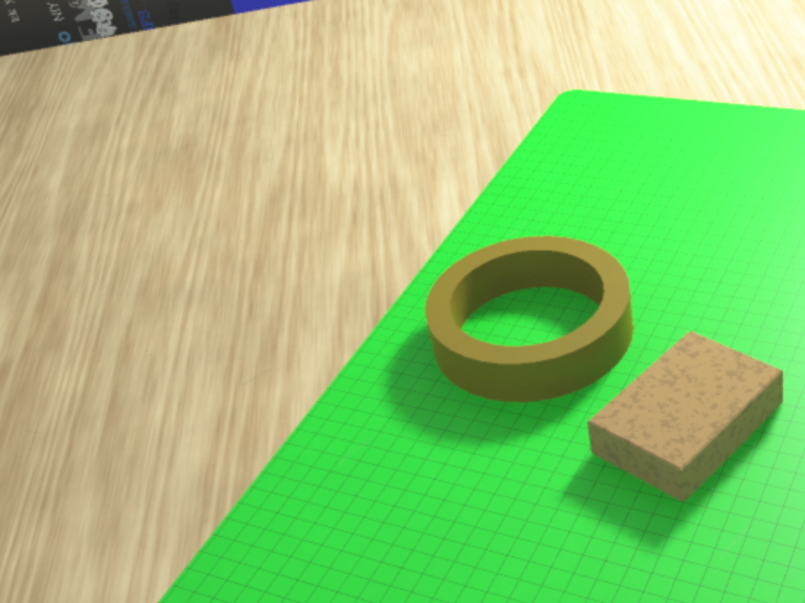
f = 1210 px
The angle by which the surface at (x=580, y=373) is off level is 90 degrees.
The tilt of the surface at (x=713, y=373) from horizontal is 0 degrees.
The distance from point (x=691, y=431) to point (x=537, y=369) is 8.2 cm.
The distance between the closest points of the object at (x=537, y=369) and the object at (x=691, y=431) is 2.8 cm.
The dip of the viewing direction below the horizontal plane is 36 degrees.
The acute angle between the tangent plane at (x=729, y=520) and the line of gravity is 90 degrees.
